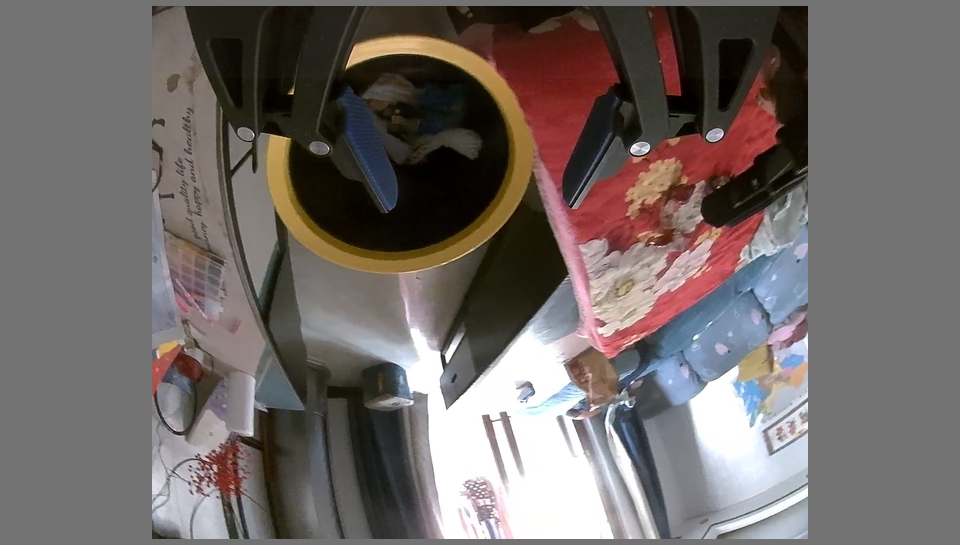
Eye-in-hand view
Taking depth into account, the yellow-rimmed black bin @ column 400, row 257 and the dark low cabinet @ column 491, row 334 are 2.3 feet apart.
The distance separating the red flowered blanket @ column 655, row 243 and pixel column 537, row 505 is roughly 8.5 feet.
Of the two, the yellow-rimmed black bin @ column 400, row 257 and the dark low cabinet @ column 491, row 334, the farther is the dark low cabinet.
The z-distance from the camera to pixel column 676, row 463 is 7.1 feet.
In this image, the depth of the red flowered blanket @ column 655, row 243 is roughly 1.1 feet.
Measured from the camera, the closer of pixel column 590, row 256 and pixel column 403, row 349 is pixel column 590, row 256.
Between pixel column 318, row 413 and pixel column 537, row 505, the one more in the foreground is pixel column 318, row 413.
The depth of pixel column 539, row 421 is 8.1 feet.
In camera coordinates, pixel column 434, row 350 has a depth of 5.5 feet.
